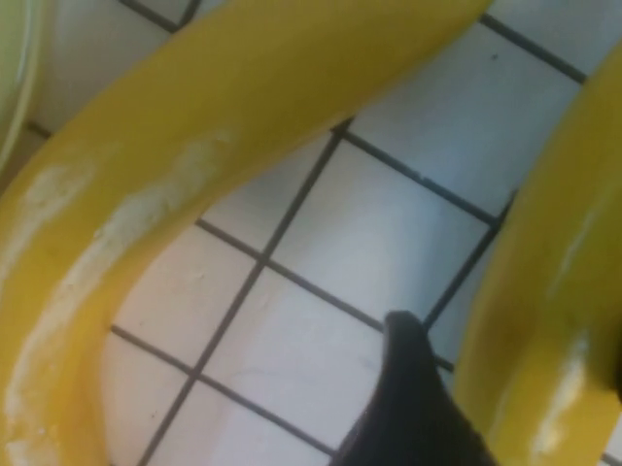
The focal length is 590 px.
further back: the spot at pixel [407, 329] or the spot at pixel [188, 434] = the spot at pixel [188, 434]
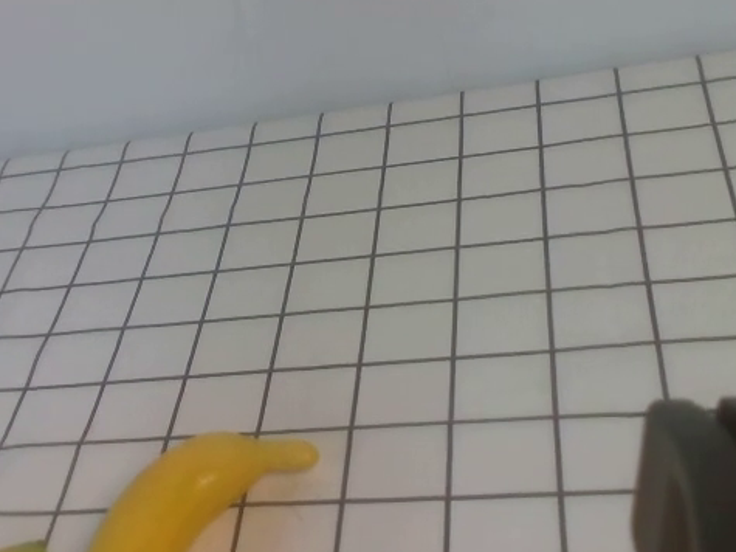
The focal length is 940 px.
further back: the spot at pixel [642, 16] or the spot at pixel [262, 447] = the spot at pixel [642, 16]
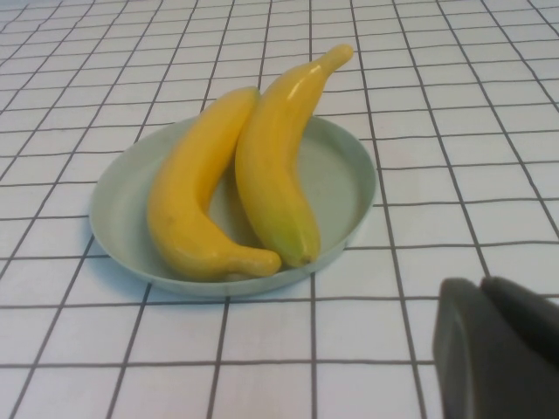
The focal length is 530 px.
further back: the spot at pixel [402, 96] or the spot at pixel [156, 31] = the spot at pixel [156, 31]
